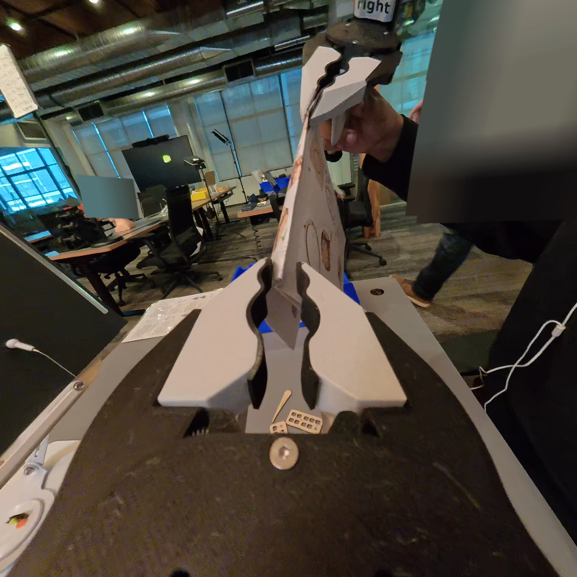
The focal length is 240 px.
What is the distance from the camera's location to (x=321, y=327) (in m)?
0.09

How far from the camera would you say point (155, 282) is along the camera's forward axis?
2.87 m

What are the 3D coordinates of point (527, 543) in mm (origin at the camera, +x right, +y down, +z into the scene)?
(42, 45, 42)

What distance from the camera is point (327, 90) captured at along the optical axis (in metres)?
0.19

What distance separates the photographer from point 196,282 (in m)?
2.73

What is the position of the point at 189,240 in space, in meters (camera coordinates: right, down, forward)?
(-0.960, -0.466, 2.341)

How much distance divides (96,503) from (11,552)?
0.46 m

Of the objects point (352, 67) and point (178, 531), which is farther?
point (352, 67)

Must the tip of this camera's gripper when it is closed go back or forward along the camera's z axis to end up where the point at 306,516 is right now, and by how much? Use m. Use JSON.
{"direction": "back", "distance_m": 0.111}

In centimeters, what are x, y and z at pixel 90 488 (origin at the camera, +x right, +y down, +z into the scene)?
(-3.9, 4.0, 4.8)

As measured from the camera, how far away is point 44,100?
4597mm

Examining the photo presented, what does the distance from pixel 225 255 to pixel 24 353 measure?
3.18 m

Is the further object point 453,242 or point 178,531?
point 453,242

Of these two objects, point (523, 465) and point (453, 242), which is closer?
point (523, 465)

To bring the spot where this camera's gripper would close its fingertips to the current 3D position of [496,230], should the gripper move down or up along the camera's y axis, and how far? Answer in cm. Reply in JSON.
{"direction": "up", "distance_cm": 7.1}

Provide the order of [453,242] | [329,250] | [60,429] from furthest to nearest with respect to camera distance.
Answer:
[453,242]
[60,429]
[329,250]

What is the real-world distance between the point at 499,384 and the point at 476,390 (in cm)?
14.0

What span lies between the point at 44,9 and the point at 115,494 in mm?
5227

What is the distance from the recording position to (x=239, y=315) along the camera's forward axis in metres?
0.09

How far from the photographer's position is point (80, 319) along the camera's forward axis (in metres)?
0.38

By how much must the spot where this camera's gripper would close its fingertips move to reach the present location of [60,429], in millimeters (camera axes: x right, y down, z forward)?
(-411, 269, 285)

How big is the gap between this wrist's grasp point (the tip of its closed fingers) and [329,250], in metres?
0.07

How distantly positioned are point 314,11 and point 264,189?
3.55 m

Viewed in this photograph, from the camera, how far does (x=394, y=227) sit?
10.193 ft

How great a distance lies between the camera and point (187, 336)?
0.08m

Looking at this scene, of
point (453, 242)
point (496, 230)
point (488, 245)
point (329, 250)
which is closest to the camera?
point (329, 250)

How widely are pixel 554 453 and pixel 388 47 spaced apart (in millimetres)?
413
